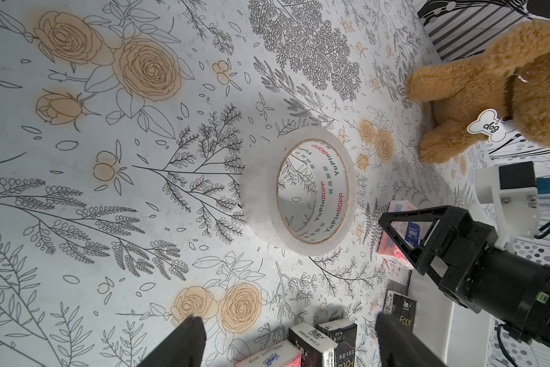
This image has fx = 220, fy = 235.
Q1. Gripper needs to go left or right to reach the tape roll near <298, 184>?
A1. Right

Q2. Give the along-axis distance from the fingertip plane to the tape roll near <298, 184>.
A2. ~14.5 cm

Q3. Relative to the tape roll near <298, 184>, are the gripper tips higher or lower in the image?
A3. Lower

